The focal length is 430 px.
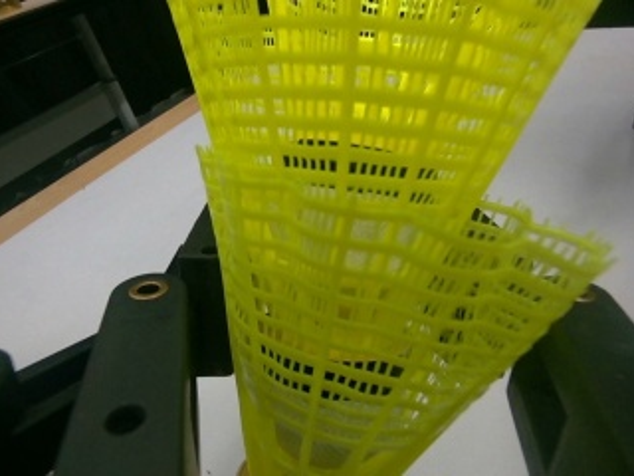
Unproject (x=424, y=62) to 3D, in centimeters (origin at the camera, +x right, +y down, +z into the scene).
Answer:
(1.4, -2.2, 5.5)

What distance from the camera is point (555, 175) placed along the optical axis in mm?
289

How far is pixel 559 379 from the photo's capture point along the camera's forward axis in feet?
0.217

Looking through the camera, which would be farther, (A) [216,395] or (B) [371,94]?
(A) [216,395]

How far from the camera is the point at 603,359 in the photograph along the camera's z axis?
63 millimetres

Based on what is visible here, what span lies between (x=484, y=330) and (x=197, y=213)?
11.67 inches

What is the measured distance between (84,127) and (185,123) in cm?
143.2

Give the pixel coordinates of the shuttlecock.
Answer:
[381, 199]

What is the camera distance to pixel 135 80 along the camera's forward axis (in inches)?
73.32

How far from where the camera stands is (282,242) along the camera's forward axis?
57mm

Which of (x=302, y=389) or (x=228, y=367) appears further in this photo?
(x=228, y=367)

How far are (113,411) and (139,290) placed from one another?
0.029m

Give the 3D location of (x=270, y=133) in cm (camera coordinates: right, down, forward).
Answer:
(-0.7, -1.5, 6.0)

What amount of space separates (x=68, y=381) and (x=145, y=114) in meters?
2.262

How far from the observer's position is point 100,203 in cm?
37.5

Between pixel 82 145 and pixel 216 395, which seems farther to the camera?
pixel 82 145

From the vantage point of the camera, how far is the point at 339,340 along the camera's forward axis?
63 mm

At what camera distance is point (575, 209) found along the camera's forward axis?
0.262 m
